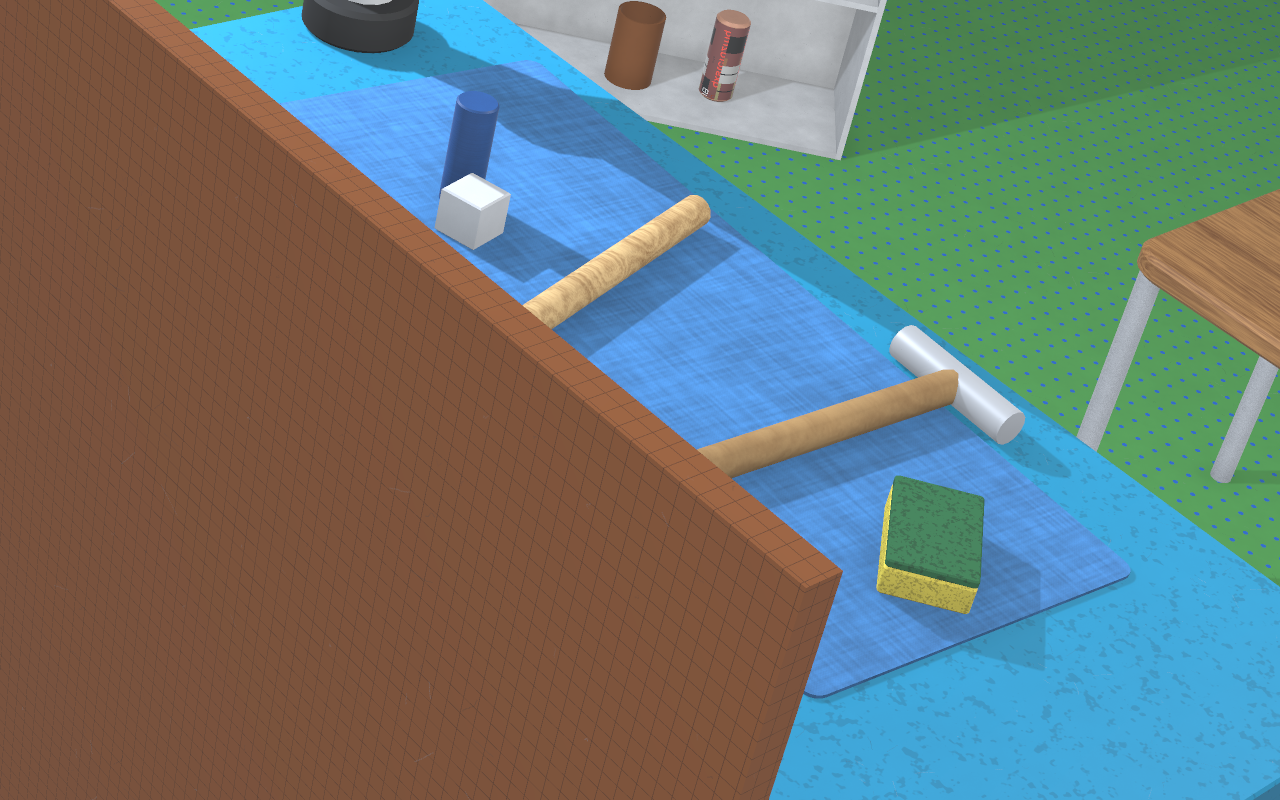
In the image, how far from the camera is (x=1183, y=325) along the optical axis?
358.9 centimetres

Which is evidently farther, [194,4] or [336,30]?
[194,4]

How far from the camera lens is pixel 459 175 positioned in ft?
5.920

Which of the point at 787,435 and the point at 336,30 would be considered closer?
the point at 787,435

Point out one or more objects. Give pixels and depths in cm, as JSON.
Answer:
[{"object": "hammer", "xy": [877, 410], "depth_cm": 168.9}, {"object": "cylinder", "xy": [470, 137], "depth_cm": 178.6}]

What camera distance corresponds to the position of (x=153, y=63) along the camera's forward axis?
3.774 feet

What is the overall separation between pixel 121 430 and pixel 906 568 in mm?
516

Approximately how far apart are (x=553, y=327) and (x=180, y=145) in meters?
0.581

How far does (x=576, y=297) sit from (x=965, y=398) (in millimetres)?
276

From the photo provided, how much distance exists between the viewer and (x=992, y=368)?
3.394m

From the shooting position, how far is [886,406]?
1.694m

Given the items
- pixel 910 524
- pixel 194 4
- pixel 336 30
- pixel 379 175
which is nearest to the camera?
pixel 910 524

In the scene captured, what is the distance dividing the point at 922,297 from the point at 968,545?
1.956 meters

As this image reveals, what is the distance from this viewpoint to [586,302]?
1.736 metres

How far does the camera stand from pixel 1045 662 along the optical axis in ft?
5.064

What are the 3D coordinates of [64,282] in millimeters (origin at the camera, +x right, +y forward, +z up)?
(-290, 1269, 59)

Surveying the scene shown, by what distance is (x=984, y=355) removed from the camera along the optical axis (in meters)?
3.416

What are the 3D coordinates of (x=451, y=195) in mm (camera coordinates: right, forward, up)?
(-133, 1773, 144)
